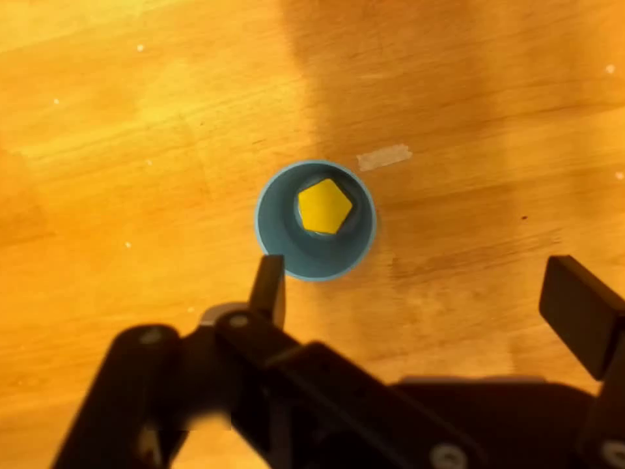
**Estimate depth: the yellow block at column 325, row 207. Roughly is fine.**
38 cm

**Estimate depth: the spot at column 513, row 445. Roughly is fine.**
8 cm

**Estimate depth: the light blue cup at column 317, row 258. Roughly is fine.**
36 cm

**Estimate depth: the spot at column 536, row 219. Roughly is fine.**
37 cm

**Estimate depth: the spot at column 489, row 172. Roughly is fine.**
37 cm

**Estimate depth: the spot at column 426, row 37. Roughly is fine.**
36 cm

